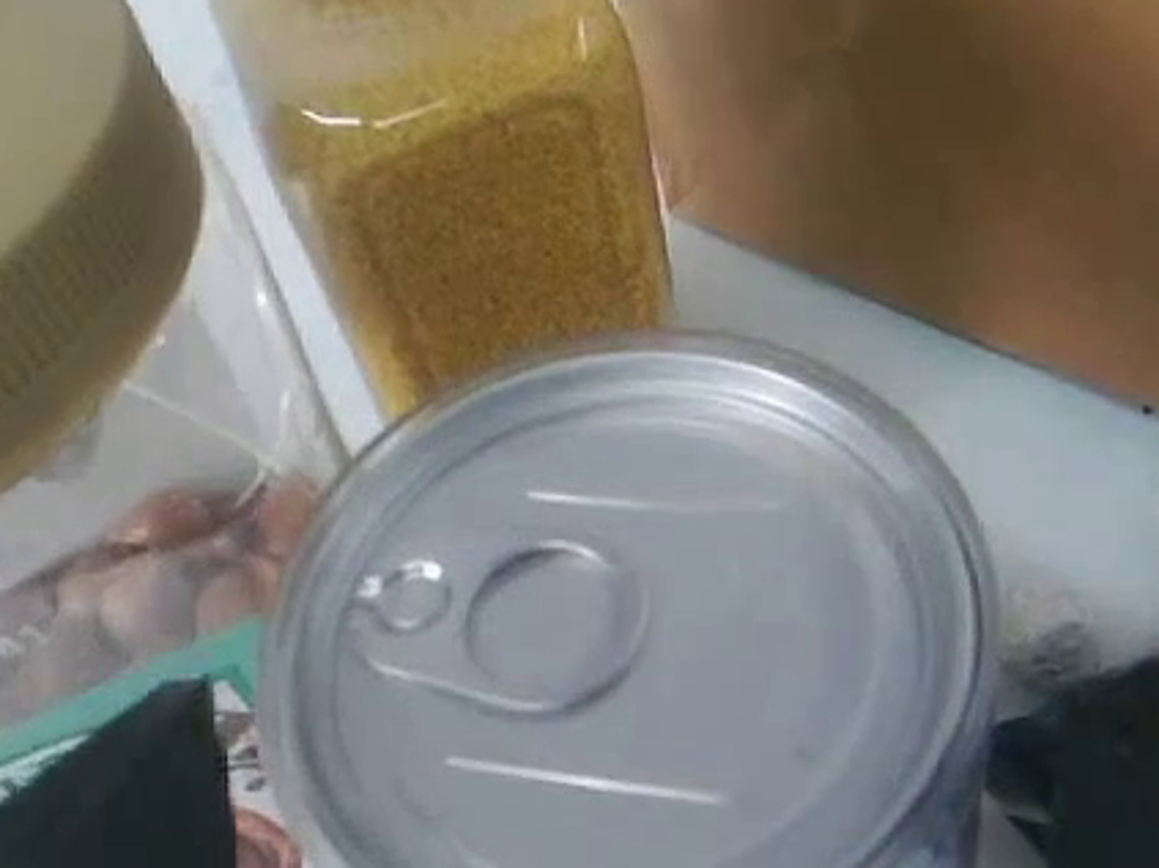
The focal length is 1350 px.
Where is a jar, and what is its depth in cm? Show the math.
Position in the image: (431, 58)
Opposite edges: (261, 132), (608, 3)
Span in pixels = √((608 - 261)² + (132 - 3)²) = 370 px
Real span ≈ 5.2 cm
Depth = focal length × real span / span in pixels = 1350 × 5.2 / 370 = 19.0 cm
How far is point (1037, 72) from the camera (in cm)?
23.8
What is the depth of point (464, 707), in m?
0.132
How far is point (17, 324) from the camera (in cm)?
12.6
